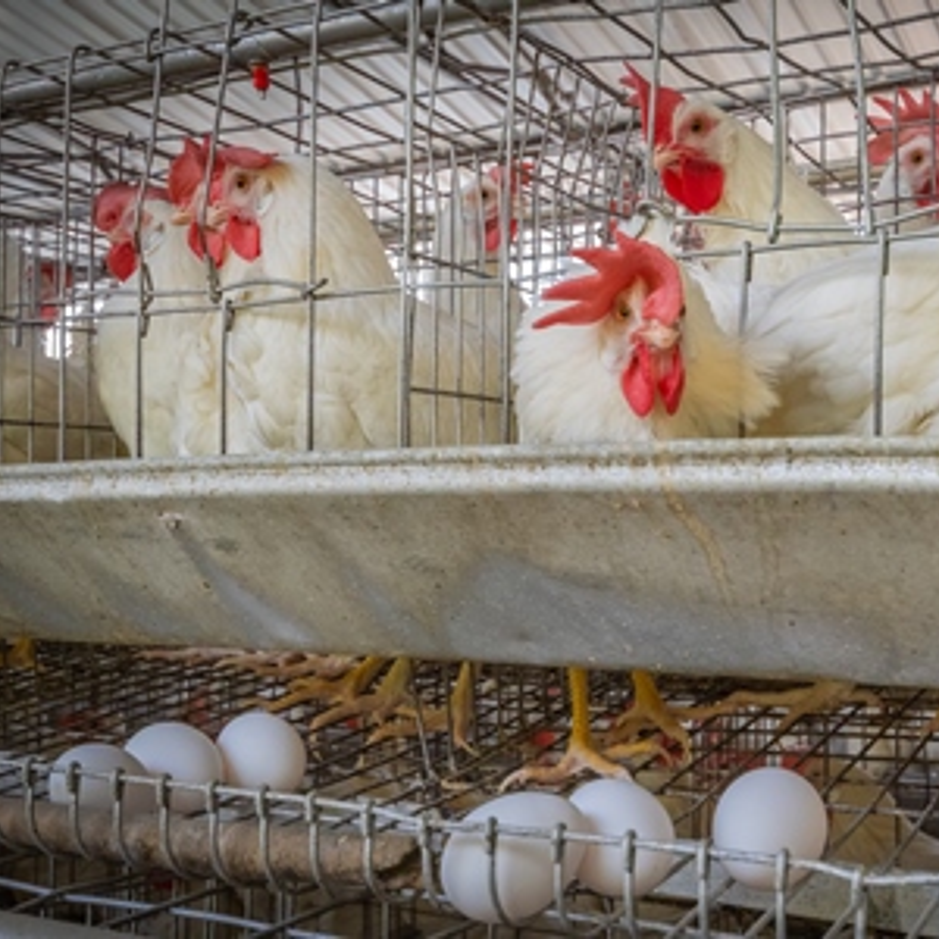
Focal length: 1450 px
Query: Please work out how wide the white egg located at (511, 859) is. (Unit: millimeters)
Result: 41 millimetres
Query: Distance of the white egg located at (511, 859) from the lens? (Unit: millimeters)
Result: 507 millimetres
